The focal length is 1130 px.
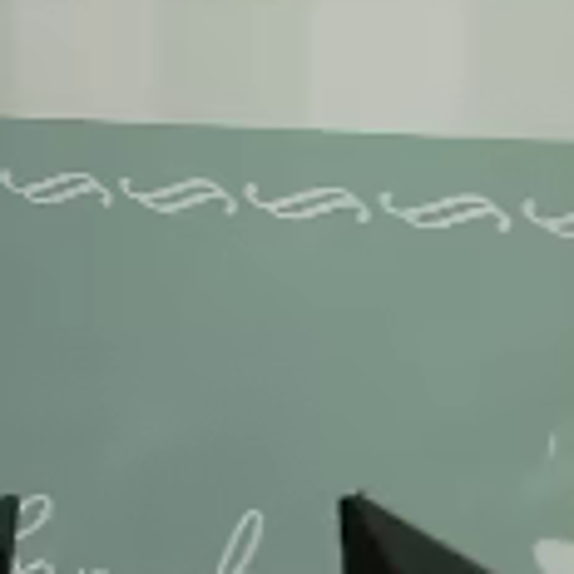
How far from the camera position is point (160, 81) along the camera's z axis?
1.020 ft

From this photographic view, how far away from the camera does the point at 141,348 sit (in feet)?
1.083

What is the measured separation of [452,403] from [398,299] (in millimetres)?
33

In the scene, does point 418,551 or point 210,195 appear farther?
point 210,195

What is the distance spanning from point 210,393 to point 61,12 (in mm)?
116

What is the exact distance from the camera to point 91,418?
33.8 cm

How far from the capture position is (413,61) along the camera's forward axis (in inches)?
11.75

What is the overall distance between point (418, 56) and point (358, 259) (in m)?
0.056

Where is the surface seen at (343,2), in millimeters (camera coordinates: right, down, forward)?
(14, -74, 298)

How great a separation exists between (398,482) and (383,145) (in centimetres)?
9.5

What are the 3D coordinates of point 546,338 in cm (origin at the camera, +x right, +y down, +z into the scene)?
(6.8, 1.4, 30.9)

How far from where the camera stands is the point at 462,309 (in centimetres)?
31.1

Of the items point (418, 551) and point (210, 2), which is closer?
point (418, 551)

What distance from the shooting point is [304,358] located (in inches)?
12.69

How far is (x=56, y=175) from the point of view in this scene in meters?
0.322

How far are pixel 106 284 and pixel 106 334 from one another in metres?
0.015

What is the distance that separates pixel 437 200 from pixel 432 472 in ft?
0.253

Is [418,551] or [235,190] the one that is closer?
[418,551]

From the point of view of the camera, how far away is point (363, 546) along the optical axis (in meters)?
0.180

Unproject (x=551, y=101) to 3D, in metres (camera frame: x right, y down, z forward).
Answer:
(0.066, -0.047, 0.295)

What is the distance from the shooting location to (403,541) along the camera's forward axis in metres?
0.174
